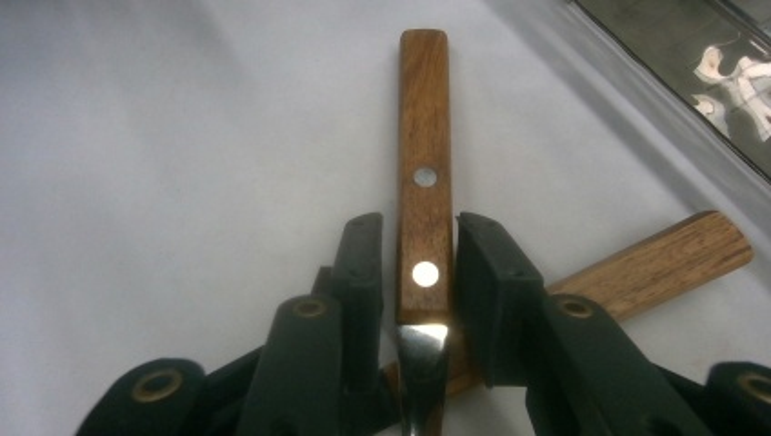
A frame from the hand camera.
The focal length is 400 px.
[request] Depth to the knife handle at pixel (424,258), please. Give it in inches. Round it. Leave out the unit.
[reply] 3
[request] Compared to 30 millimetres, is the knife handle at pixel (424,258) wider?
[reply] no
